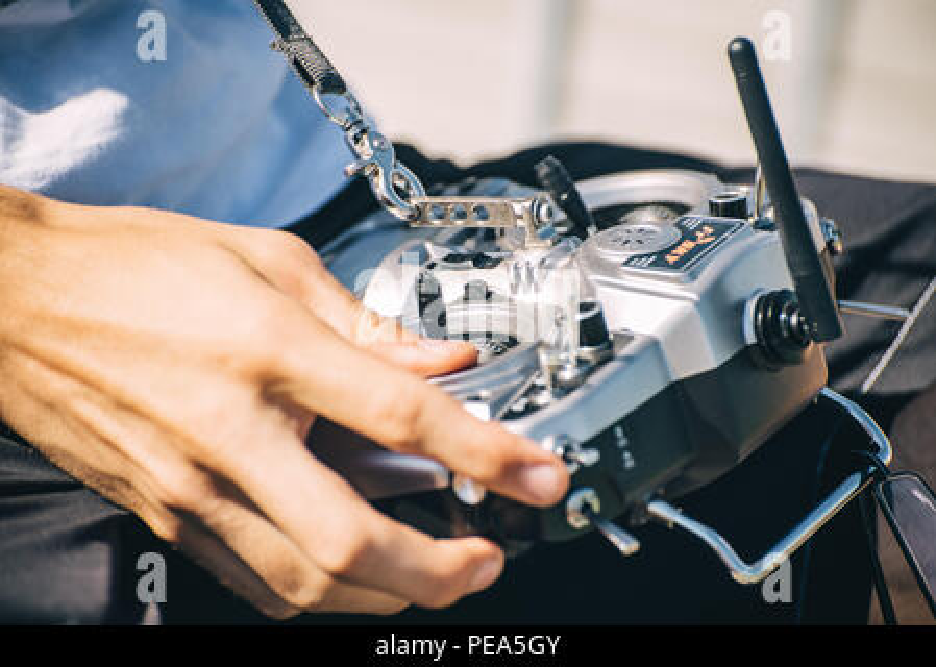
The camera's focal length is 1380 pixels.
- Tell me the distance from the camera to the silver transmitter body. [mm] Return JSON.
- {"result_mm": 384}
- how far away is the black antenna seen at <784, 196> from the metal carabiner seen at <384, 171>
[mm] Return JSON.
- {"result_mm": 147}
- What's the z-distance of the metal carabiner from the camera (mm)? Return JSON.
- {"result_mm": 473}
- Find the depth of the metal handle frame. [mm] Return JSON.
- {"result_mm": 411}
- How far back from the lens is the metal clip seen at <488, 215> (mm)? Return JSON.
- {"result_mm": 442}
- Quick one: depth of the black antenna (mm)? Return JSON.
- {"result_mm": 386}
- i need the depth for point <194, 307>
[mm] Return JSON.
- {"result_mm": 368}
